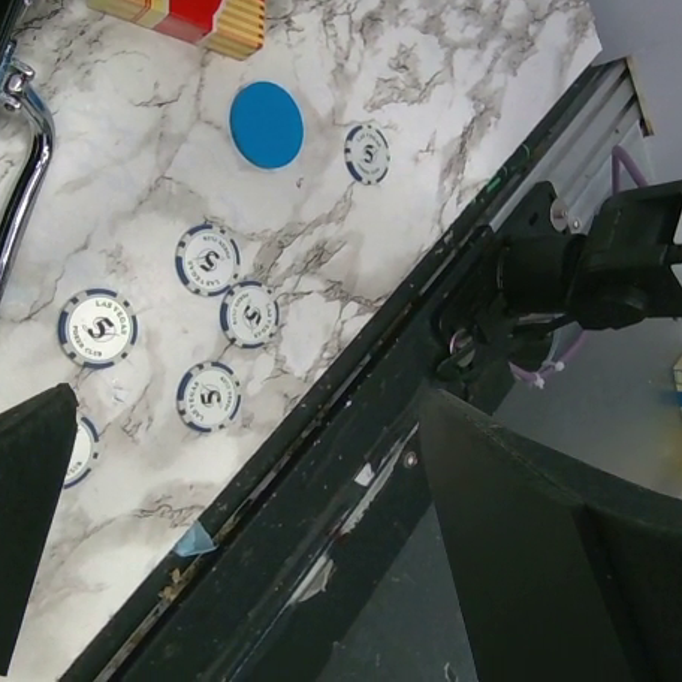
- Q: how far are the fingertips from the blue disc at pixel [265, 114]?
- 24.5cm.
